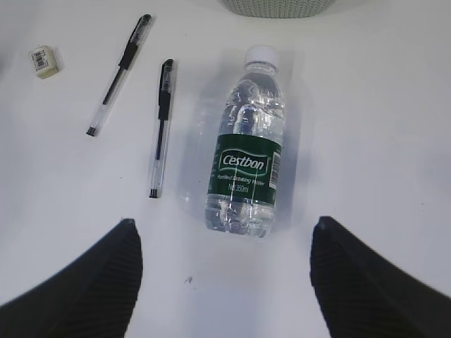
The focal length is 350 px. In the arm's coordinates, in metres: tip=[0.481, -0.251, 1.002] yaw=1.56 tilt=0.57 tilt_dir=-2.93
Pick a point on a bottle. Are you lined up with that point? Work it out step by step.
Bottle: at (246, 160)
Going straight down, the gripper lands at: (247, 213)
Gap right in the picture ≈ 0.001 m
Gap up in the picture ≈ 0.043 m
Picture right, in the arm's axes = (cos(yaw), sin(yaw)) = (cos(1.56), sin(1.56)) = (0.011, 1.000)
Picture up, in the arm's axes = (-sin(yaw), cos(yaw)) = (-1.000, 0.011)
Move = gap right × picture right + gap up × picture up = 0.001 × (0.011, 1.000) + 0.043 × (-1.000, 0.011) = (-0.043, 0.001) m
Goal = tip + move = (0.481, -0.251) + (-0.043, 0.001) = (0.438, -0.250) m
Length of the move = √((-0.043)² + 0.001²) = 0.043 m
Lined up (within 0.02 m)? 0.043 ≥ 0.02, so no
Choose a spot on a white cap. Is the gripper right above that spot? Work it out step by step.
White cap: at (258, 53)
Going straight down, the gripper lands at: (247, 213)
Gap right in the picture ≈ 0.011 m
Gap up in the picture ≈ 0.147 m
Picture right, in the arm's axes = (cos(yaw), sin(yaw)) = (cos(1.56), sin(1.56)) = (0.011, 1.000)
Picture up, in the arm's axes = (-sin(yaw), cos(yaw)) = (-1.000, 0.011)
Move = gap right × picture right + gap up × picture up = 0.011 × (0.011, 1.000) + 0.147 × (-1.000, 0.011) = (-0.147, 0.013) m
Goal = tip + move = (0.481, -0.251) + (-0.147, 0.013) = (0.334, -0.238) m
Length of the move = √((-0.147)² + 0.013²) = 0.148 m
Lined up (within 0.02 m)? 0.148 ≥ 0.02, so no
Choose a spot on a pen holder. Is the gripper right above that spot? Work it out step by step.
Pen holder: at (284, 12)
Going straight down, the gripper lands at: (247, 213)
Gap right in the picture ≈ 0.038 m
Gap up in the picture ≈ 0.203 m
Picture right, in the arm's axes = (cos(yaw), sin(yaw)) = (cos(1.56), sin(1.56)) = (0.011, 1.000)
Picture up, in the arm's axes = (-sin(yaw), cos(yaw)) = (-1.000, 0.011)
Move = gap right × picture right + gap up × picture up = 0.038 × (0.011, 1.000) + 0.203 × (-1.000, 0.011) = (-0.203, 0.040) m
Goal = tip + move = (0.481, -0.251) + (-0.203, 0.040) = (0.278, -0.211) m
Length of the move = √((-0.203)² + 0.040²) = 0.207 m
Lined up (within 0.02 m)? 0.207 ≥ 0.02, so no
